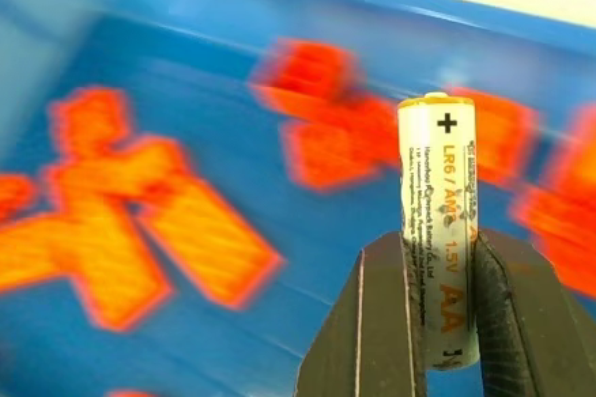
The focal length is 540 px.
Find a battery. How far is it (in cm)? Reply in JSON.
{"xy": [436, 169], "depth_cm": 8.8}
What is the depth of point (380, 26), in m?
0.219
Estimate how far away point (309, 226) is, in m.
0.231
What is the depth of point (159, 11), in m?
0.288
